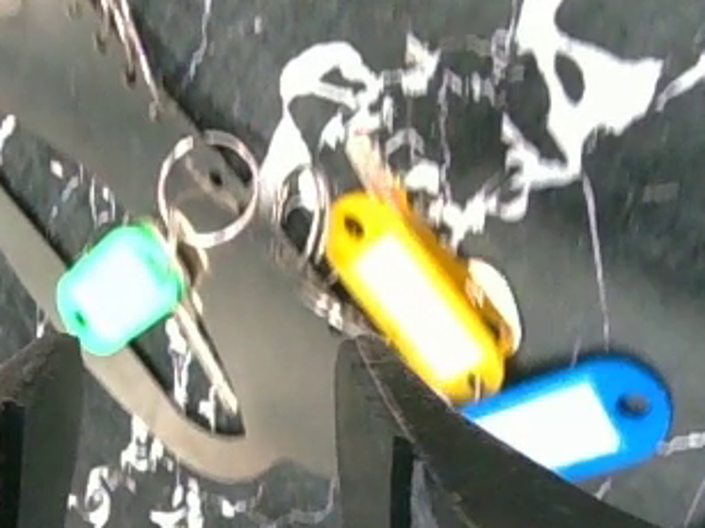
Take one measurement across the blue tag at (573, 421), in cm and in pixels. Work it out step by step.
Actual size ~ 2.2 cm
Opposite edges: (555, 372), (593, 476)
Size in pixels = sqrt((593 - 555)**2 + (476 - 372)**2) = 111 px
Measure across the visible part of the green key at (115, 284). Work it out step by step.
Actual size ~ 2.4 cm
Opposite edges: (85, 254), (155, 324)
Size in pixels = sqrt((155 - 85)**2 + (324 - 254)**2) = 99 px
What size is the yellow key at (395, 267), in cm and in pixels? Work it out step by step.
Actual size ~ 4.9 cm
Opposite edges: (339, 201), (498, 388)
Size in pixels = sqrt((498 - 339)**2 + (388 - 201)**2) = 245 px
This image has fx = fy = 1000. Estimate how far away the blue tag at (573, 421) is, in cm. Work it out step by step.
Depth = focal length * actual size / size in pixels = 1000 * 2.2 / 111 = 19.8 cm
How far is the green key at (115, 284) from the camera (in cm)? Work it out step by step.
Depth = focal length * actual size / size in pixels = 1000 * 2.4 / 99 = 24.2 cm
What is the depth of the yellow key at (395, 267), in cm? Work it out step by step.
Depth = focal length * actual size / size in pixels = 1000 * 4.9 / 245 = 20.0 cm
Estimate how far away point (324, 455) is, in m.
0.234
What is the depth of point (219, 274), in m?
0.233
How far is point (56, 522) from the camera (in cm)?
12.5
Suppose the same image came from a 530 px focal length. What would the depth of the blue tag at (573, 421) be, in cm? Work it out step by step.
Depth = focal length * actual size / size in pixels = 530 * 2.2 / 111 = 10.5 cm
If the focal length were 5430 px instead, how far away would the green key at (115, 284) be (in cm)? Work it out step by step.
Depth = focal length * actual size / size in pixels = 5430 * 2.4 / 99 = 131.6 cm
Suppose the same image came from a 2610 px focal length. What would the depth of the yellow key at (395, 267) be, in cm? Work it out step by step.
Depth = focal length * actual size / size in pixels = 2610 * 4.9 / 245 = 52.2 cm
